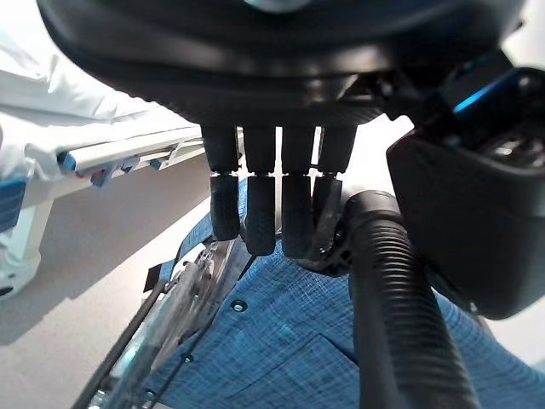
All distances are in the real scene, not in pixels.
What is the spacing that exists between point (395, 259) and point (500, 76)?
0.051m

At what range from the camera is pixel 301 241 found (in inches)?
4.43

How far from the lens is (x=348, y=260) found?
0.121m

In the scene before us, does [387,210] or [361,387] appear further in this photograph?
[387,210]

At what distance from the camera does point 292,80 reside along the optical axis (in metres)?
0.056

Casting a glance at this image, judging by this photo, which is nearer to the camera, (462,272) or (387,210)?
(462,272)

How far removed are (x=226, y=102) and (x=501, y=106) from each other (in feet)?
0.198

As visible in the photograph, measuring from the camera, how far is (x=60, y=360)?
18.58 inches

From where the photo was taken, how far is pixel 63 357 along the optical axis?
47.8cm

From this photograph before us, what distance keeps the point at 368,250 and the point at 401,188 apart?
2.8 cm

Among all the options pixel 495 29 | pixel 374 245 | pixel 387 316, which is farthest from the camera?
pixel 374 245

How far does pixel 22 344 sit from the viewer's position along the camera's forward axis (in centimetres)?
45.8

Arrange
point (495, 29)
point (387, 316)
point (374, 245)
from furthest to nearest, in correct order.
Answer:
point (374, 245) > point (387, 316) > point (495, 29)

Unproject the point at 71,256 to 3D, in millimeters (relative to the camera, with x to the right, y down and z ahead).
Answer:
(-507, 99, 612)

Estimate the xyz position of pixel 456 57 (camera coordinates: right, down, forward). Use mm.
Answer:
(32, -30, 49)

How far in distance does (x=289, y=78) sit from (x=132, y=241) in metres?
0.784

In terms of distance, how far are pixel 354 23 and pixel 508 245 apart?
0.053 m

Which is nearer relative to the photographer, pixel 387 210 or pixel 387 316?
pixel 387 316

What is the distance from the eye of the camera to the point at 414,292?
6.9 cm

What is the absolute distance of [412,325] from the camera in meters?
0.061

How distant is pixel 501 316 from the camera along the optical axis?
0.212 feet

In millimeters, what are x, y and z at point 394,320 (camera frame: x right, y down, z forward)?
(27, 26, 64)

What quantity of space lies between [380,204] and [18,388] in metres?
0.642
